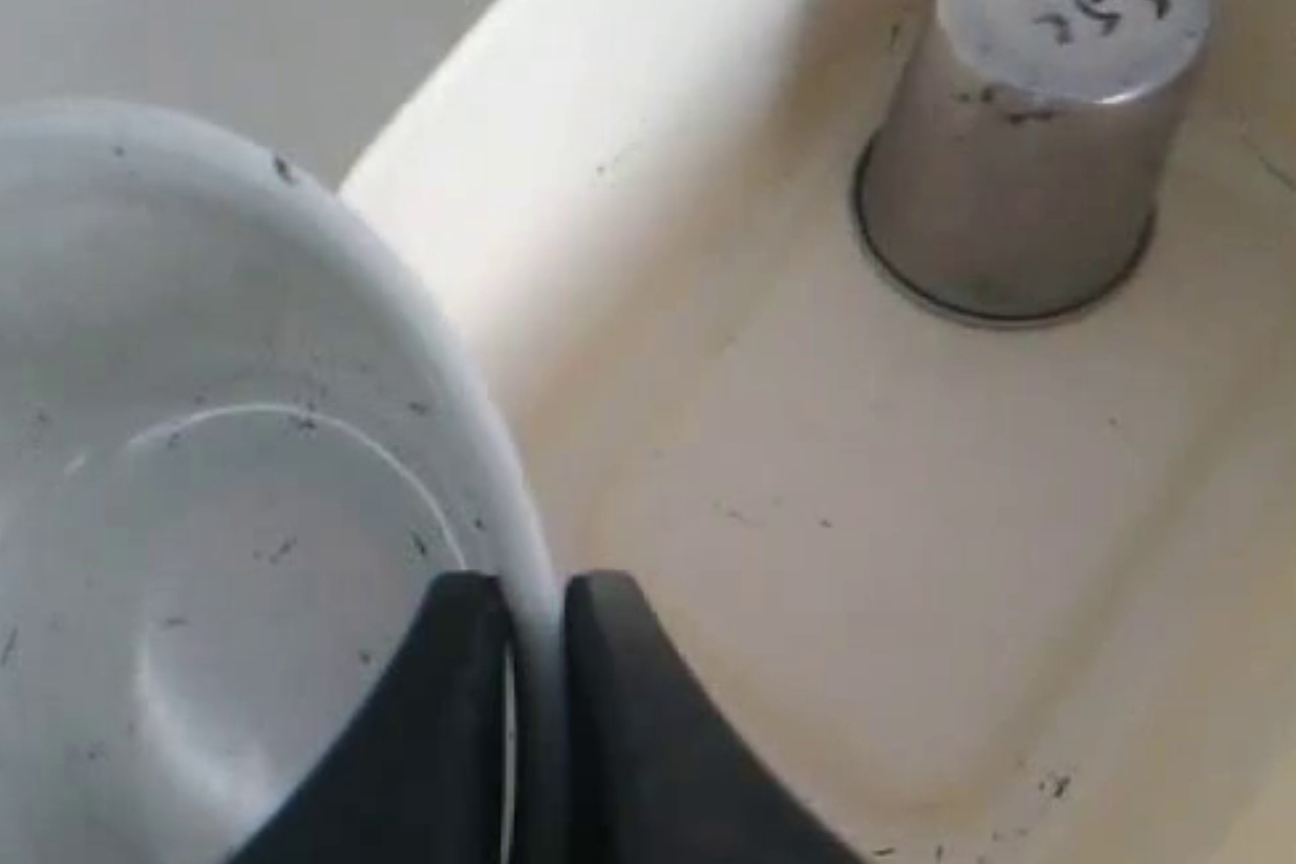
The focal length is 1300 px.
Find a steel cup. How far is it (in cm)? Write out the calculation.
Position in the image: (1034, 107)
Edges: (908, 61), (1161, 169)
Apparent size = √((1161 − 908)² + (169 − 61)²) = 275 px
Physical size ≈ 6.3 cm
Distance from the camera = focal length × physical size / apparent size = 1300 × 6.3 / 275 = 29.8 cm
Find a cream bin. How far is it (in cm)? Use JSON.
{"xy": [796, 491], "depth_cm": 32.5}
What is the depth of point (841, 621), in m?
0.310
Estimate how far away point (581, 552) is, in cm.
32.2
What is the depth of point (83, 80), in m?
0.414
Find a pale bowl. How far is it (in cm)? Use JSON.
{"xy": [51, 518], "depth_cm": 16.1}
